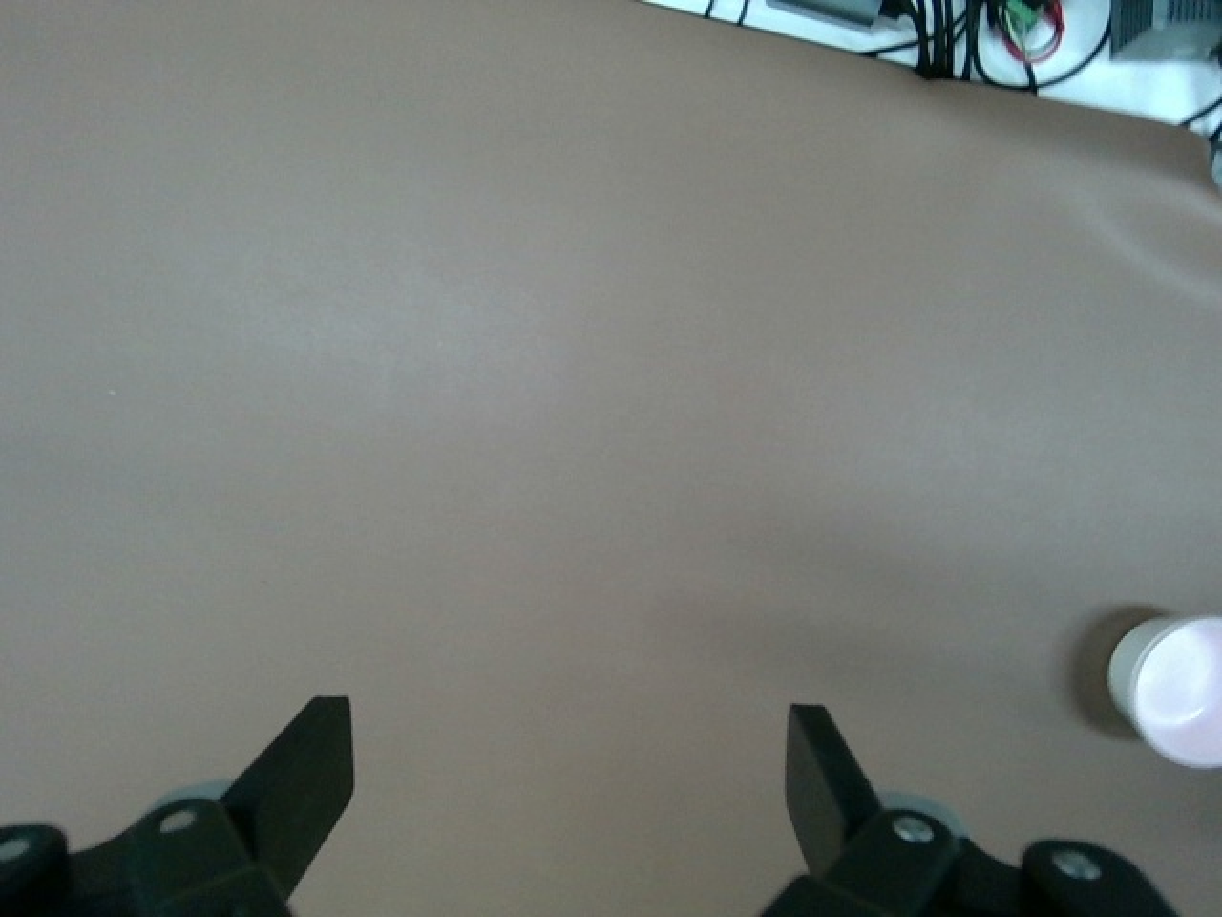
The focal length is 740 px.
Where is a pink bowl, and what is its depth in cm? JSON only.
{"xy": [1175, 690], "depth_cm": 61.5}
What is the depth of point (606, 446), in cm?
63.0
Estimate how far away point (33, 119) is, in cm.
62.2
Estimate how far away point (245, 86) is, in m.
0.619
